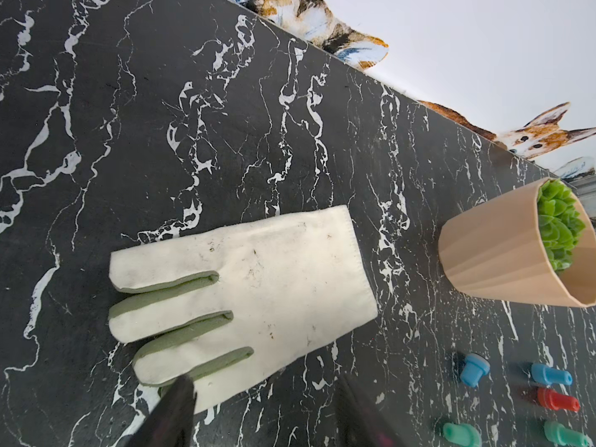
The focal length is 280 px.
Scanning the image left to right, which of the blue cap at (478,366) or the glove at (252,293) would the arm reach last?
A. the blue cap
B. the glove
A.
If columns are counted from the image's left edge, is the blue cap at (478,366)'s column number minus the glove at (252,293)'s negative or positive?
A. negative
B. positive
B.
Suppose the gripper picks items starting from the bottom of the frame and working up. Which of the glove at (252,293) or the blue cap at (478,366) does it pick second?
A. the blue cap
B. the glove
B.
